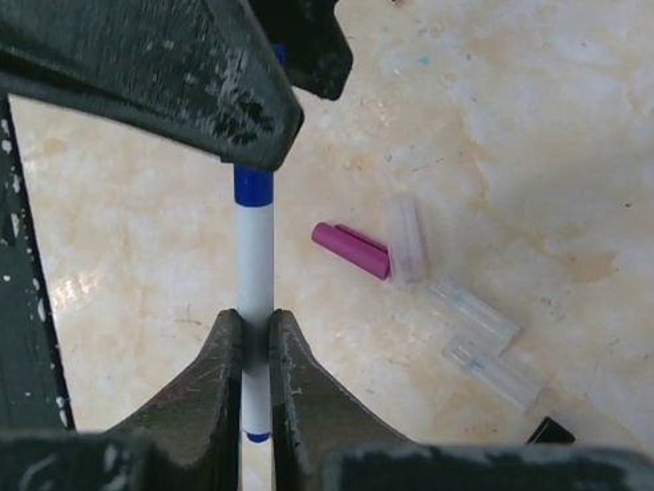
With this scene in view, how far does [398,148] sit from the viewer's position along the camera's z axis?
28.5 cm

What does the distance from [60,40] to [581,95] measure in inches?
9.21

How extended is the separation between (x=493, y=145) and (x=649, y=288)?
0.09 metres

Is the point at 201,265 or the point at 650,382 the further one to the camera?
the point at 201,265

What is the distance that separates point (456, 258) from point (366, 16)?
0.454ft

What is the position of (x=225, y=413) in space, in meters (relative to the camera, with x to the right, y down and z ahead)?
(-0.015, 0.025, 0.085)

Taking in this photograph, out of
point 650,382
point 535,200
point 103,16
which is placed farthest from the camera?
point 535,200

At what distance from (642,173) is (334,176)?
0.13 m

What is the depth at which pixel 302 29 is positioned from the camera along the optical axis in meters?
0.14

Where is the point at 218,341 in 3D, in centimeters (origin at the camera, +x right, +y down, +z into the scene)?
(-2.3, 2.0, 11.8)

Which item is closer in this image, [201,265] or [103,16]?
[103,16]

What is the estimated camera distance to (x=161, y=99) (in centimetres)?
9.0

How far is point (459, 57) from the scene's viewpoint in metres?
0.28

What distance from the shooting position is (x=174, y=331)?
307 mm

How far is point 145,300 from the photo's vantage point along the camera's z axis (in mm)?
318

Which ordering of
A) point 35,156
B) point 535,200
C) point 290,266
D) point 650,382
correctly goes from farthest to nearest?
point 35,156 > point 290,266 > point 535,200 > point 650,382

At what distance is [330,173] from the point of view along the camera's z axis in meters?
0.29

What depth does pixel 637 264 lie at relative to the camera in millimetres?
241

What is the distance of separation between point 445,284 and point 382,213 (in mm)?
46

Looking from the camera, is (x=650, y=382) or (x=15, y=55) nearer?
(x=15, y=55)

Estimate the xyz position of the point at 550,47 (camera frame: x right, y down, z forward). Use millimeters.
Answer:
(101, -90, 270)

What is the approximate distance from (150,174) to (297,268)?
11.3 centimetres

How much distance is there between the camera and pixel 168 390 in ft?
0.30
